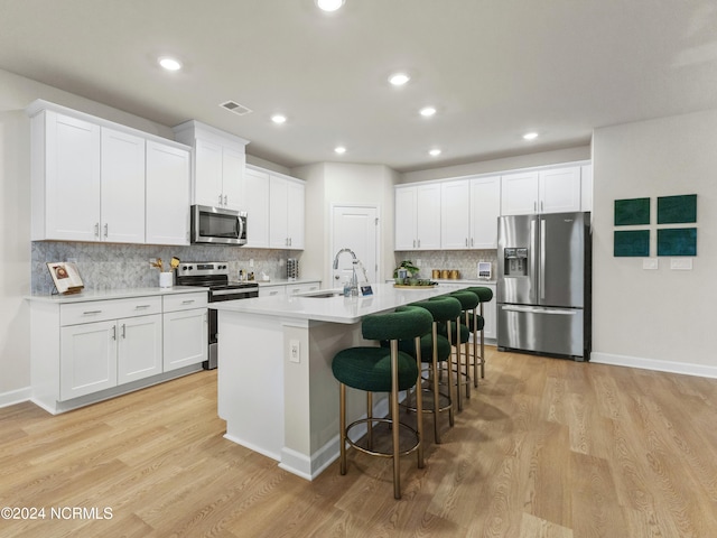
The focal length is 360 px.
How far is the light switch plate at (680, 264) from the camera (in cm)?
379.5
